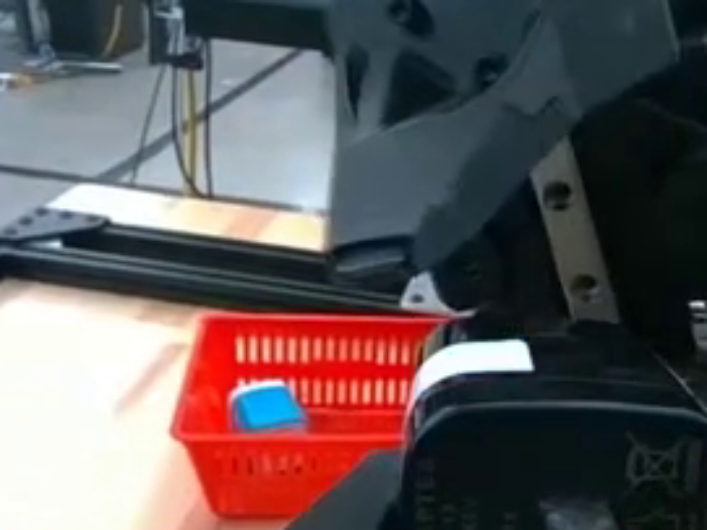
In this image, the depth of the point at <361, 421> is roughly 0.49 metres.
The camera depth at the point at <129, 173> is 3.05 metres.
The point at <538, 288> has a depth from the camera of 0.18 metres.
The point at <142, 244> appears at a camera distance of 0.66 metres.
Checking the point at <35, 484> against the point at <408, 139>, the farther from the camera turns out to be the point at <35, 484>.
The estimated distance from the point at <303, 419> to the point at <408, 139> is 0.33 metres.
From the viewpoint of this photo, the point at <303, 419> is 0.45 metres away.
